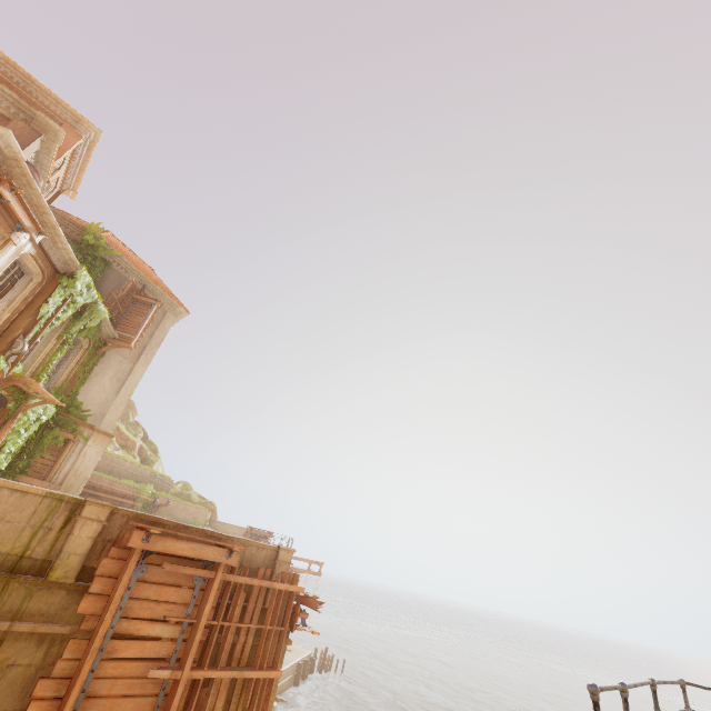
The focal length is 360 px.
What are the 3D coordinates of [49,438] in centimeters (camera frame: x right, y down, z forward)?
(-1386, 375, 1609)

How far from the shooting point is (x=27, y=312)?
1292cm

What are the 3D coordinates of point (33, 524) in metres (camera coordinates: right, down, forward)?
(-6.30, 3.32, 6.96)

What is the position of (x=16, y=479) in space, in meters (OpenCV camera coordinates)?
(-14.32, 5.23, 15.00)

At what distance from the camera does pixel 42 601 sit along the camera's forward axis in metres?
6.73

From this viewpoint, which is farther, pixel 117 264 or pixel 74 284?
pixel 117 264

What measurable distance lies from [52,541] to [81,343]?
13450 millimetres

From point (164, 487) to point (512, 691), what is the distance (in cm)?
5124

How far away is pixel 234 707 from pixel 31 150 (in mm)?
19318

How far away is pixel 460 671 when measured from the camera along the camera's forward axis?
5109 cm

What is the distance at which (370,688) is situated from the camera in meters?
33.8

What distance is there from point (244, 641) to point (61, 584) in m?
4.55

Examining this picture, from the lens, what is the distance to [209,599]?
8344mm

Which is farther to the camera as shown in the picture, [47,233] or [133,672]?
[47,233]

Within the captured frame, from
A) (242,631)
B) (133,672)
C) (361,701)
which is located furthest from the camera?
(361,701)

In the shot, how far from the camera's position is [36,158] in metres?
14.6

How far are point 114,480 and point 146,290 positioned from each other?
42.7ft

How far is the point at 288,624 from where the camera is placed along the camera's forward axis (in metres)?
9.71

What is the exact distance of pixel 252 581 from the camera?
9.26 meters

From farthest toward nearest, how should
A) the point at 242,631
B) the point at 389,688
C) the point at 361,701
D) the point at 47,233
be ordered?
the point at 389,688, the point at 361,701, the point at 47,233, the point at 242,631

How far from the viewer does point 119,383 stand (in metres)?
19.3

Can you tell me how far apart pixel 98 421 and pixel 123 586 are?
13.9 meters

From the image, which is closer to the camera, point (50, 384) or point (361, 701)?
point (50, 384)
